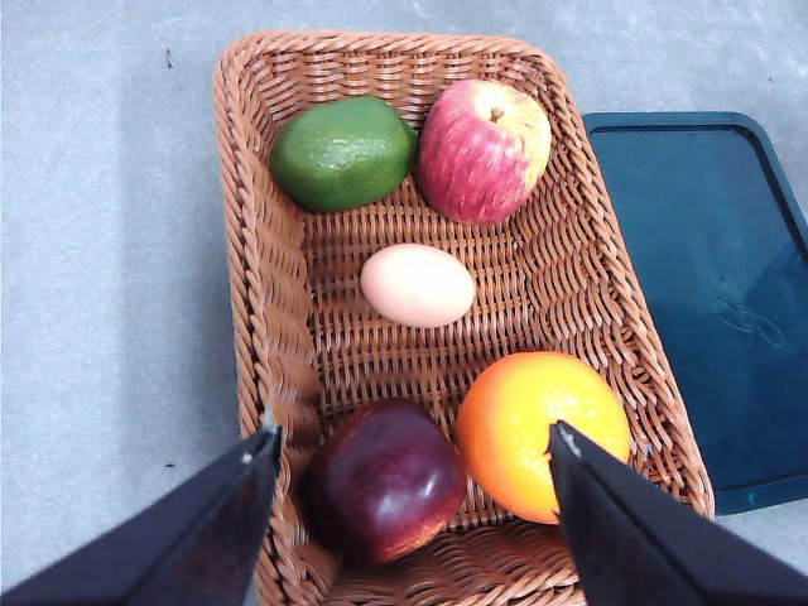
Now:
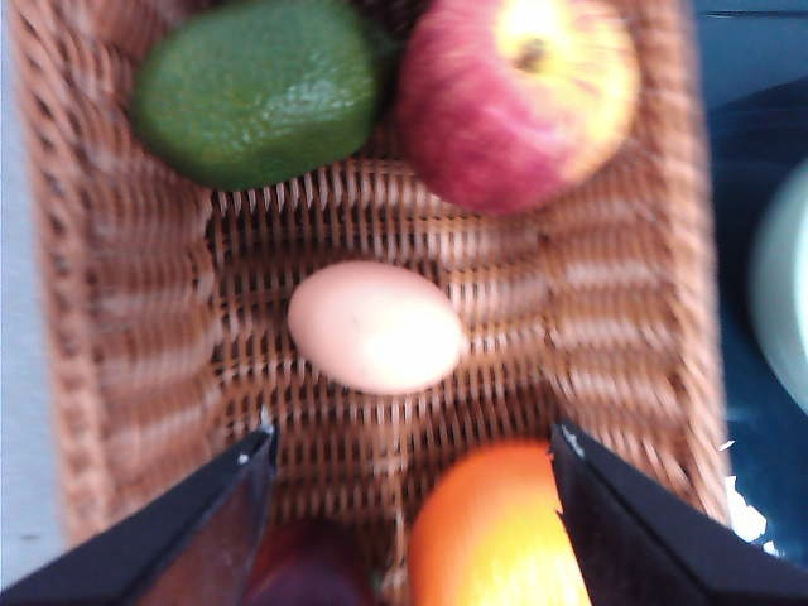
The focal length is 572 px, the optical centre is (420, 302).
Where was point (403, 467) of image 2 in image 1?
[444, 400]
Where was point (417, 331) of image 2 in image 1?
[447, 274]
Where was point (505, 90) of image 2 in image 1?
[483, 125]
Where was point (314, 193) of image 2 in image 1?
[367, 225]
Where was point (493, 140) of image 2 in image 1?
[478, 152]
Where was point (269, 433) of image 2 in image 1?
on the gripper
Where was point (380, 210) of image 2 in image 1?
[410, 234]
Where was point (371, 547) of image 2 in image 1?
hidden
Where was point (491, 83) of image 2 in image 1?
[475, 121]
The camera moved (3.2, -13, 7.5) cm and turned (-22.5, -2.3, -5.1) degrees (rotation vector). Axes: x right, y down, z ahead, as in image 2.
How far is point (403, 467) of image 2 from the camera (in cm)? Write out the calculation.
Same point in image 1: (444, 400)
Lens distortion: small
With the camera's turn undone = (444, 400) rotated by (22.5, 2.3, 5.1) degrees = (469, 175)
Shift in y = 175 - 467 = -292 px
Pixels from centre = 175 - 302 = -127 px
Depth = (focal length × move down - pixels from centre × move ahead) / shift = (572 × (-13) - (-127) × 7.5) / (-292) = (-7436 - (-952.5)) / (-292) = -6483.5 / (-292) = 22.2 cm
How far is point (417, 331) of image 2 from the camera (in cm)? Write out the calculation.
Same point in image 1: (447, 274)
Lens distortion: small
With the camera's turn undone = (447, 274) rotated by (22.5, 2.3, 5.1) degrees = (488, 35)
Shift in y = 35 - 331 = -296 px
Pixels from centre = 35 - 302 = -267 px
Depth = (focal length × move down - pixels from centre × move ahead) / shift = (572 × (-13) - (-267) × 7.5) / (-296) = (-7436 - (-2002.5)) / (-296) = -5433.5 / (-296) = 18.4 cm
